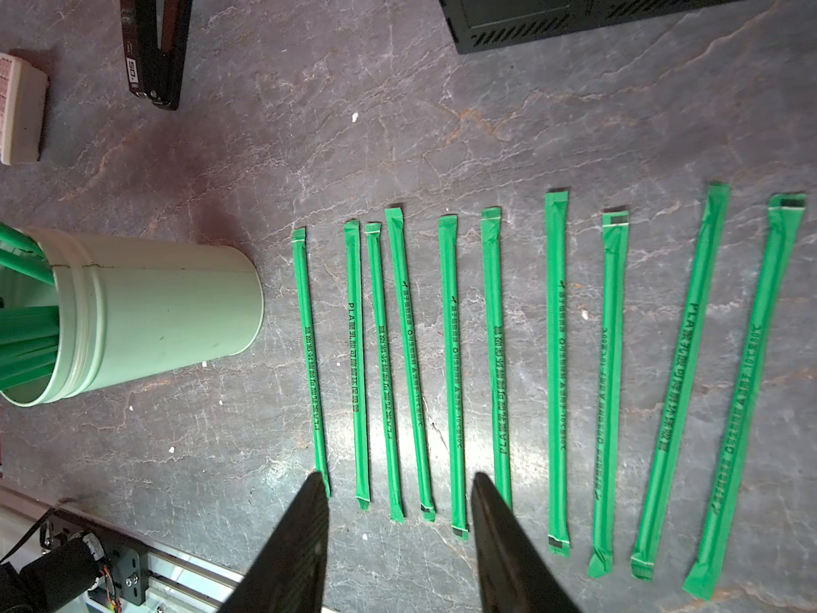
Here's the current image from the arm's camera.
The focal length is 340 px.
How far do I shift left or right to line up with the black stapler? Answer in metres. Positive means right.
-0.248
